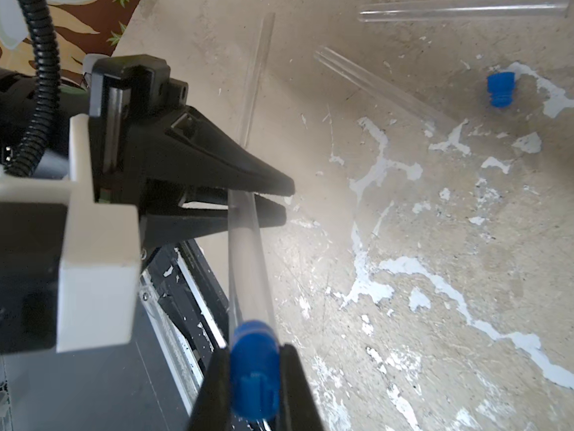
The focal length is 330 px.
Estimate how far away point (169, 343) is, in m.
0.405
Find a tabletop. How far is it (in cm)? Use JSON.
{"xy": [547, 293], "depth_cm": 21.1}
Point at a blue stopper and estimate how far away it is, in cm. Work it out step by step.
Location: (253, 376)
Opposite edges: (230, 370), (280, 370)
Apparent span = 280 − 230 = 50 px
True span ≈ 1.2 cm
Distance = focal length × true span / apparent span = 330 × 1.2 / 50 = 7.9 cm
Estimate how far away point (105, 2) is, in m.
0.602
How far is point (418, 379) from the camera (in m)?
0.247
